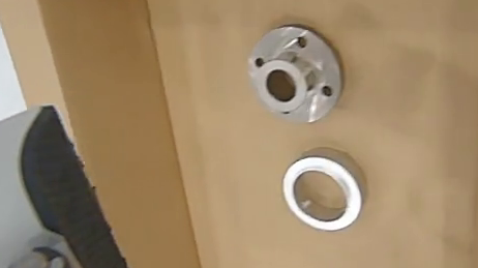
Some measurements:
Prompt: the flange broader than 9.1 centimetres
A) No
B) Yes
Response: A

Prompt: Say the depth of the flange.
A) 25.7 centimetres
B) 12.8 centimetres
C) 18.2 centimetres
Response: A

